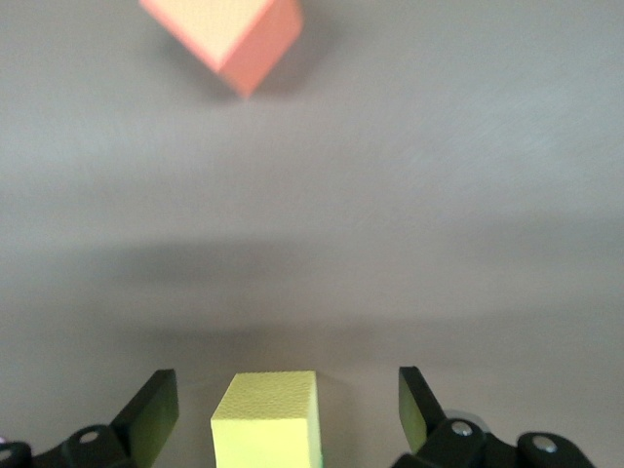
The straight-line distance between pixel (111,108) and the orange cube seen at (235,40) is 124 mm.
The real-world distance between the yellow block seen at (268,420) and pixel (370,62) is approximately 231 mm.
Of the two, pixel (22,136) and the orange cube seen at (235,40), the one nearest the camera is the orange cube seen at (235,40).
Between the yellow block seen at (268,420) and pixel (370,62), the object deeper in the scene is pixel (370,62).
